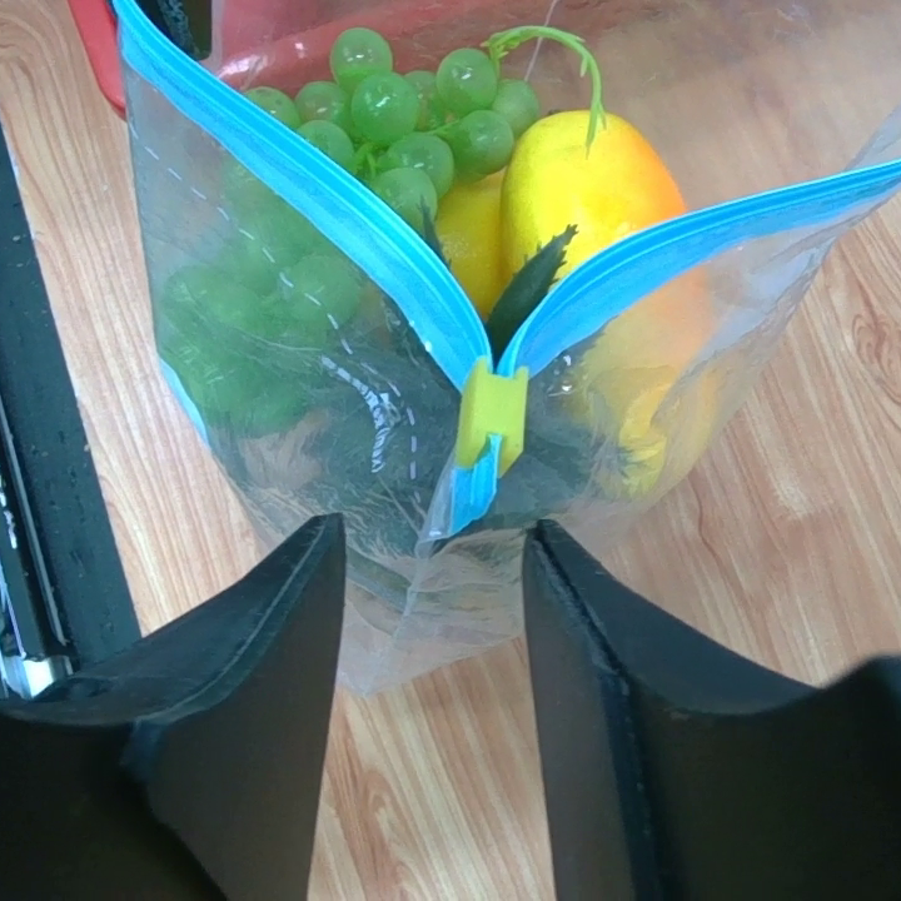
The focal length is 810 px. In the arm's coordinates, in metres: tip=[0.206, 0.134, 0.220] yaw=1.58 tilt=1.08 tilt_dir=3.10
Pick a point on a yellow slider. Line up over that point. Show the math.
Yellow slider: pixel (491, 413)
Spot straight below the gripper: (388, 577)
Offset right in the image ≈ 0.006 m
Offset up in the image ≈ 0.016 m
Image right, in the arm's axes = (cos(yaw), sin(yaw)) = (cos(1.58), sin(1.58)) = (-0.009, 1.000)
Image up, in the arm's axes = (-sin(yaw), cos(yaw)) = (-1.000, -0.009)
Move = offset right · image right + offset up · image up = 0.006 · (-0.009, 1.000) + 0.016 · (-1.000, -0.009) = (-0.016, 0.006) m
Target = tip + move = (0.206, 0.134) + (-0.016, 0.006) = (0.190, 0.140) m
Length of the move = √((-0.016)² + 0.006²) = 0.017 m
Already lined up (within 0.02 m)? 0.017 < 0.02, so yes
